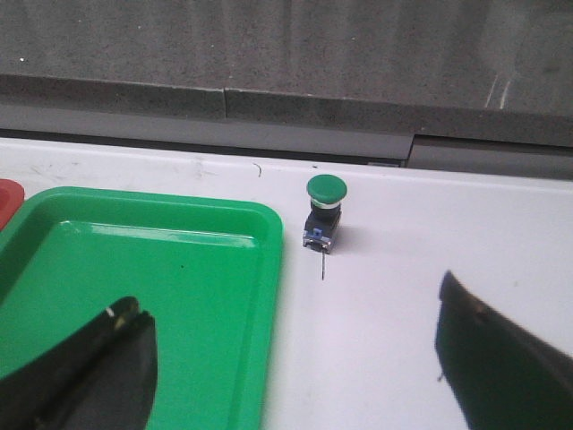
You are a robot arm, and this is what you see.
With respect to the gripper, is the green tray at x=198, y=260 located on the left or on the right?
Left.
How much lateral travel brings the tool tip in line with the green cap?
It's 3.5 centimetres to the right.
please estimate depth for the green tray
Close to 43.3 centimetres.
